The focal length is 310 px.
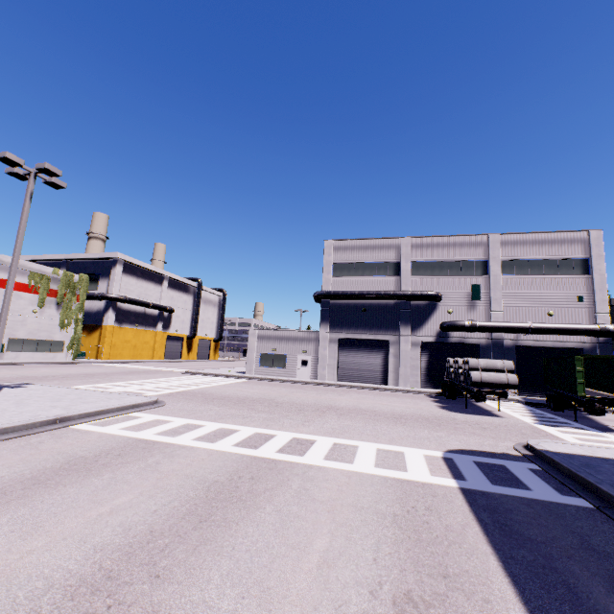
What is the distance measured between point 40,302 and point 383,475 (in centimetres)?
4321

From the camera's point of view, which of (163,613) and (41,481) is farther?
(41,481)

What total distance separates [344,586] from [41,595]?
11.5 feet

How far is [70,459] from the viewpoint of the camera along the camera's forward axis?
7.48m

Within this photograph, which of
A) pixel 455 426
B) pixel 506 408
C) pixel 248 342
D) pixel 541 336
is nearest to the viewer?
pixel 455 426

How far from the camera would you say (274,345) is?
33.2 meters

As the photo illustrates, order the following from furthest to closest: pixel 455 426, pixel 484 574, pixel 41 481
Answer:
pixel 455 426
pixel 41 481
pixel 484 574

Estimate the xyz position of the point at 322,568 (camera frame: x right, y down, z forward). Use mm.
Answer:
(215, 3556, 4176)

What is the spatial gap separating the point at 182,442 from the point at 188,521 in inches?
179

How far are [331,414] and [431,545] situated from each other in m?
10.2

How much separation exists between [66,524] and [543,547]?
763 centimetres

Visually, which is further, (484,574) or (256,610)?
(484,574)

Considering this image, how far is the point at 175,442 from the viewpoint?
30.2 ft

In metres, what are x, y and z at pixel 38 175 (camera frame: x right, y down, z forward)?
(-11.96, -5.88, 13.69)

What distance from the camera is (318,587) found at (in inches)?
151

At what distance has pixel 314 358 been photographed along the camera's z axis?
31.9m

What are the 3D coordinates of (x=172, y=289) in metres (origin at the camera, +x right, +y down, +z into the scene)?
(-25.37, -3.34, 57.78)

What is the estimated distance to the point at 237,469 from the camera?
744 centimetres

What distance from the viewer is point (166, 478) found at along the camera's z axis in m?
6.72

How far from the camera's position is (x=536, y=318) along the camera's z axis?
90.1 feet

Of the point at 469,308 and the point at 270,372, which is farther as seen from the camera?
the point at 270,372

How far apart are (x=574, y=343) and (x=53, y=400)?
36371 mm

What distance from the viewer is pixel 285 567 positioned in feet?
13.6
